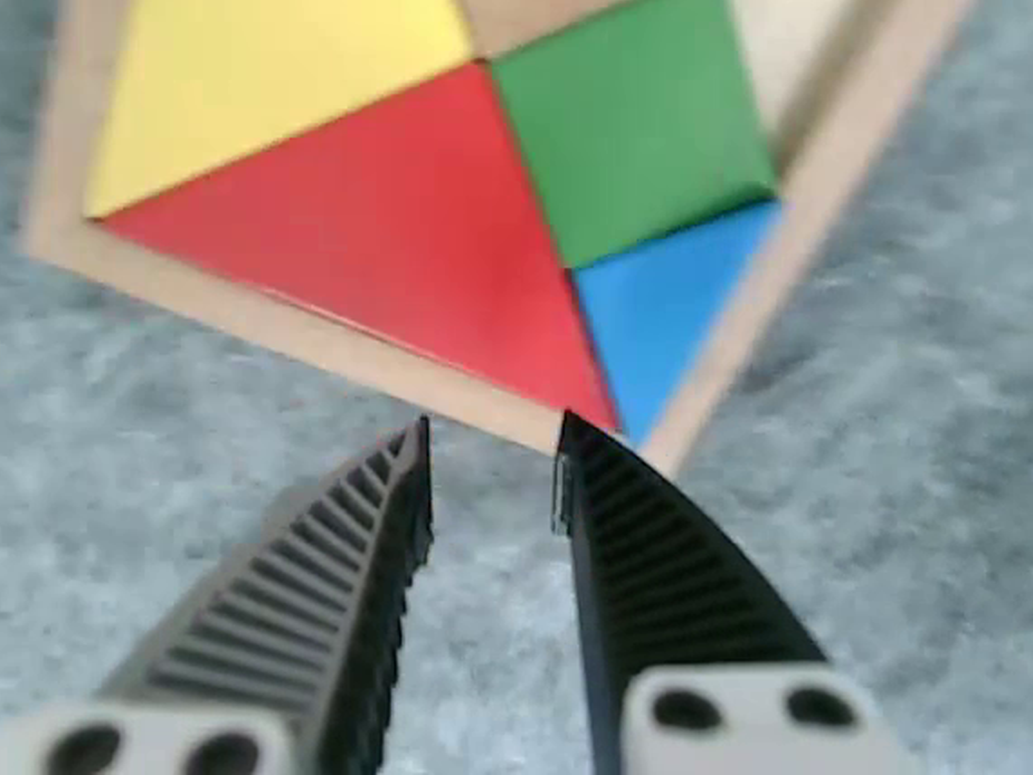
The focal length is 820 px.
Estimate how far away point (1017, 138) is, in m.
0.137
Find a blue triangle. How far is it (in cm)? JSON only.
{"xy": [655, 296], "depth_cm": 14.1}
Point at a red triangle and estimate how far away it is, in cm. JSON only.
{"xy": [395, 221], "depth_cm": 13.4}
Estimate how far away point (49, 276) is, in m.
0.151
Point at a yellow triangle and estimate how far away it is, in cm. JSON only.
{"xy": [281, 19], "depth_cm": 12.2}
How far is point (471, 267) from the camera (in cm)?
13.8
